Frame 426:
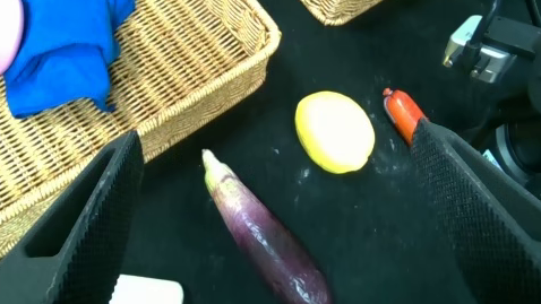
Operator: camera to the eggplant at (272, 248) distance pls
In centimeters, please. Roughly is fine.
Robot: 29 centimeters.
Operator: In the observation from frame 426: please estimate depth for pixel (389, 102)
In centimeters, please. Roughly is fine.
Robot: 39 centimeters.
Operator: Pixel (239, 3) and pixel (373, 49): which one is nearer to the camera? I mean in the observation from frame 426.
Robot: Pixel (239, 3).
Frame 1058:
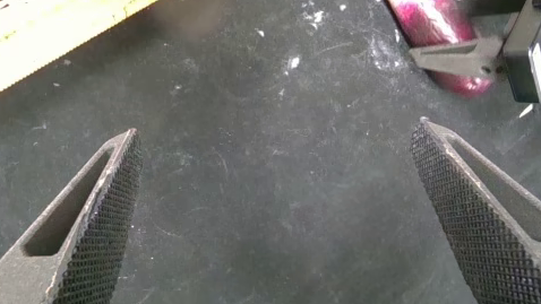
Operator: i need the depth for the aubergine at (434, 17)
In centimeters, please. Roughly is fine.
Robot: 30 centimeters.
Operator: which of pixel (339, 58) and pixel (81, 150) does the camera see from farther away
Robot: Pixel (339, 58).
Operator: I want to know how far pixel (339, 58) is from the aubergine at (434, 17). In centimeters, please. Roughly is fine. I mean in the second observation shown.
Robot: 8 centimeters.
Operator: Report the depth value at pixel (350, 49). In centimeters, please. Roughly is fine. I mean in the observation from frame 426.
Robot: 42 centimeters.
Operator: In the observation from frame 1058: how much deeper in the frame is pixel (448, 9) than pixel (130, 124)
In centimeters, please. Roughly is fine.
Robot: 4 centimeters.
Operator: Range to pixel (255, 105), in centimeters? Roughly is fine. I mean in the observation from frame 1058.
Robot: 29 centimeters.
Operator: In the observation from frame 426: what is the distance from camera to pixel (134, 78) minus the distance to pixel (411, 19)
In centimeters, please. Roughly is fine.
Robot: -11 centimeters.
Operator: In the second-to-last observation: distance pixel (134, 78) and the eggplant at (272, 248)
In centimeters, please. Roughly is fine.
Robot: 21 centimeters.
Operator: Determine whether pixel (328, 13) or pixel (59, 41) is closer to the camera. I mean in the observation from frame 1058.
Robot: Pixel (59, 41).
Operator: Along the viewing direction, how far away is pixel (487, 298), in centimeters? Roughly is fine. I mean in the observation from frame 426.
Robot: 9 centimeters.
